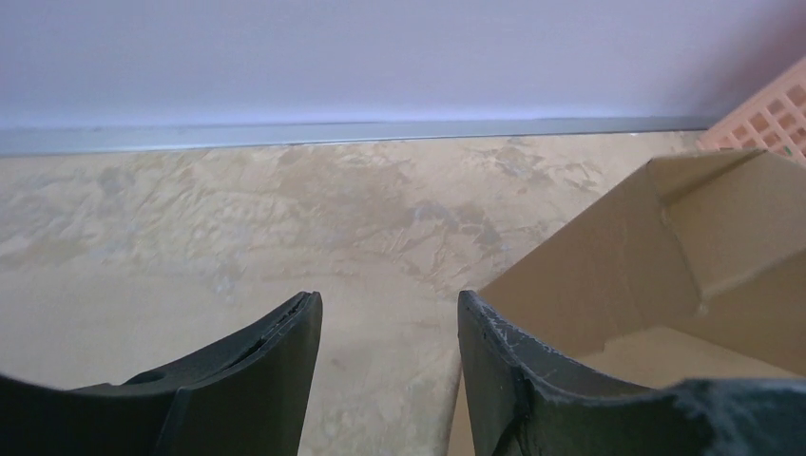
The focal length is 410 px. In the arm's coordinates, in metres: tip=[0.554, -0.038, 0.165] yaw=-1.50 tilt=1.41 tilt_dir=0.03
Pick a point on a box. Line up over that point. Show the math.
Box: pixel (659, 290)
Where the gripper would land: (339, 388)
Error right in the picture ≈ 0.110 m
Error up in the picture ≈ 0.011 m
Picture right, in the arm's axes = (cos(yaw), sin(yaw)) = (cos(-1.50), sin(-1.50)) = (0.071, -0.997)
Picture up, in the arm's axes = (-sin(yaw), cos(yaw)) = (0.997, 0.071)
Move = error right × picture right + error up × picture up = 0.110 × (0.071, -0.997) + 0.011 × (0.997, 0.071) = (0.019, -0.109) m
Goal = tip + move = (0.554, -0.038) + (0.019, -0.109) = (0.573, -0.147) m
Distance to move = √(0.019² + (-0.109)²) = 0.111 m
Lined up before moving (within 0.02 m)? 0.111 ≥ 0.02, so no
